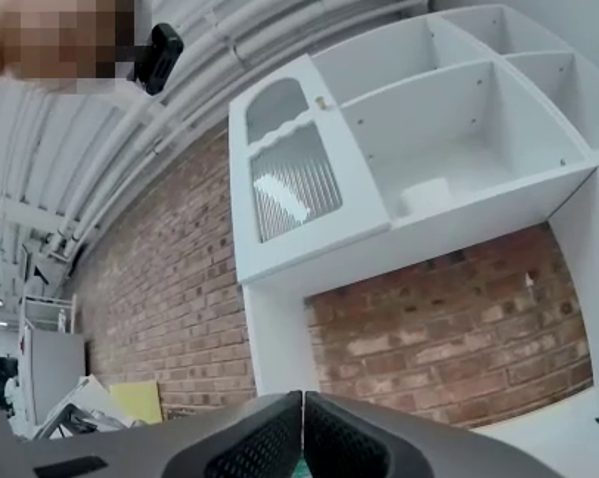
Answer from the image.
What is the depth value of the spot at pixel <329, 278>? (in cm) A rough figure will do.
=> The spot at pixel <329, 278> appears at a camera distance of 51 cm.
Depth to the spot at pixel <168, 179>, please. (in cm) A rough figure will do.
=> From the viewpoint of this photo, the spot at pixel <168, 179> is 149 cm away.
Check which of the spot at pixel <469, 257> and the spot at pixel <114, 273> is farther from the camera.
=> Of the spot at pixel <469, 257> and the spot at pixel <114, 273>, the more distant from the viewpoint is the spot at pixel <114, 273>.
Check whether the distance from the camera to the spot at pixel <165, 257> exceeds 200 cm. Yes or no?
=> no
What's the straight distance from the spot at pixel <310, 239> over to the spot at pixel <494, 410>? (in cm) A rough figure will do.
=> Straight-line distance, the spot at pixel <310, 239> to the spot at pixel <494, 410>: 64 cm.
Can you tell how far the spot at pixel <310, 239> is from the camera? (in cm) A rough figure will do.
=> From the viewpoint of this photo, the spot at pixel <310, 239> is 38 cm away.
How far is the spot at pixel <168, 179> from the spot at pixel <469, 257>? (in cm) A rough figure will do.
=> Measured in 3D, the distance from the spot at pixel <168, 179> to the spot at pixel <469, 257> is 176 cm.
